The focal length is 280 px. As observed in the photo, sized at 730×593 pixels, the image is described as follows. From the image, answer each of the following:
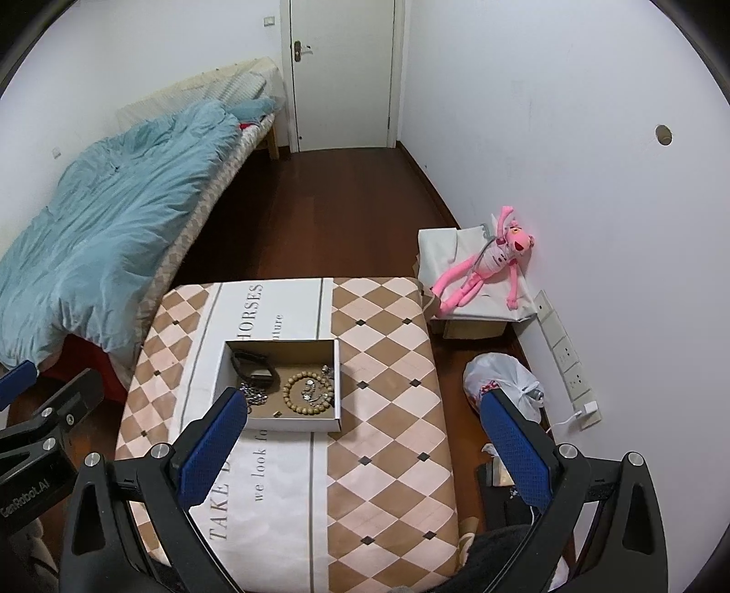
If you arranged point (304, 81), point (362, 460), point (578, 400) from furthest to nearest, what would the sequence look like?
point (304, 81) > point (578, 400) > point (362, 460)

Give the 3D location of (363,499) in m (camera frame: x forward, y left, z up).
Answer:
(0.320, -0.001, -0.258)

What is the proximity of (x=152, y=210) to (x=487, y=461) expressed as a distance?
1.225m

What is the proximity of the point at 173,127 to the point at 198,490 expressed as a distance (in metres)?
2.101

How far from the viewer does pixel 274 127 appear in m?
1.920

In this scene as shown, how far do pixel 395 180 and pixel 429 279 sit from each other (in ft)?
3.775

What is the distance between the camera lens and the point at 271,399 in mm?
408

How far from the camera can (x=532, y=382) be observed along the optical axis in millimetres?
695

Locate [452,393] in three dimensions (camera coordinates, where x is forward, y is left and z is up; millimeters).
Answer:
(880, -299, -281)

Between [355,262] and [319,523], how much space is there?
3.575 ft

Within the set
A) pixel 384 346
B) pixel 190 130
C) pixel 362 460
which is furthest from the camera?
pixel 190 130

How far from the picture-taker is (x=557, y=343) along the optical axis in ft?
2.254

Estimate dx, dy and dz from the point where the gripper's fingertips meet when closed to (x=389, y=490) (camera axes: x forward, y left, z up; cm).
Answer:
(19.9, -3.5, -21.2)

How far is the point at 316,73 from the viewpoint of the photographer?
5.234ft

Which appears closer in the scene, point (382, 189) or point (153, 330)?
point (153, 330)

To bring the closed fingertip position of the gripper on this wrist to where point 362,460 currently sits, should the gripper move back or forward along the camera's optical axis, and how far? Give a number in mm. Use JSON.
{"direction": "forward", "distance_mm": 227}

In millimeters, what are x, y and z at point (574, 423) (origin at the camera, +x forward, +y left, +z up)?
(589, -605, -326)

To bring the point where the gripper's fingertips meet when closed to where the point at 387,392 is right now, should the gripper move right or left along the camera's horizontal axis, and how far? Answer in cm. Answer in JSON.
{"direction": "right", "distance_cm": 3.6}

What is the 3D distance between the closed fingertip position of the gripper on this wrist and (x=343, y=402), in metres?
0.303

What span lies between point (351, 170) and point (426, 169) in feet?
1.849

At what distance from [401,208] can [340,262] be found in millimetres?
590

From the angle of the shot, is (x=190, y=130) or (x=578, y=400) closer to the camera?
(x=578, y=400)

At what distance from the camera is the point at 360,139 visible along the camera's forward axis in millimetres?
2136

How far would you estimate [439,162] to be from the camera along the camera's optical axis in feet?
4.706

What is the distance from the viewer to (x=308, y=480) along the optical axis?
0.335 meters

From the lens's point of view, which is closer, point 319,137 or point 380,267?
point 380,267

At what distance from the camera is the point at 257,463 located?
1.131ft
